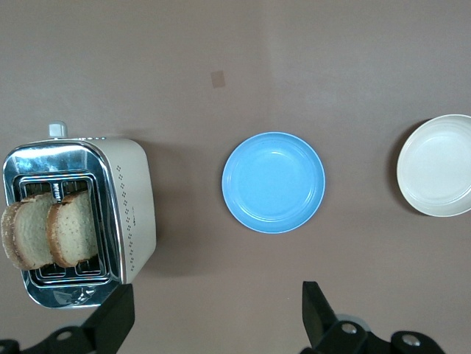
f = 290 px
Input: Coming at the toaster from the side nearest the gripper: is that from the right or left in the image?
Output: right
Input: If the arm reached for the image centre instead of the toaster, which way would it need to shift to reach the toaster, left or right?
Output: left
